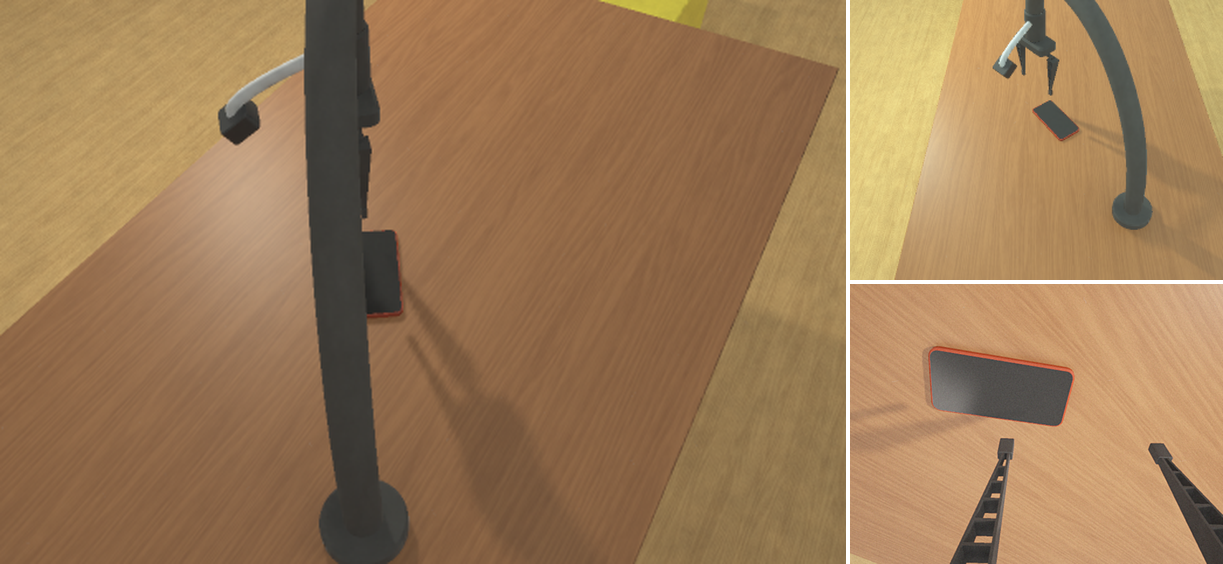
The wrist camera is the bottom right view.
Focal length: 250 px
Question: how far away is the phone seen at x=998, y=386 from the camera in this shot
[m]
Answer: 0.251

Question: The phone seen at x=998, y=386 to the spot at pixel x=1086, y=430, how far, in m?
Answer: 0.114

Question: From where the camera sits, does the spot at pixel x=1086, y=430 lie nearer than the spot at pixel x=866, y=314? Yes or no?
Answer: no

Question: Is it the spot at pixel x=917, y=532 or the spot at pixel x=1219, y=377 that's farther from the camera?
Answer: spot at pixel x=917, y=532

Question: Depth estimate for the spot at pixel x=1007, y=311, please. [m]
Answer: 0.220

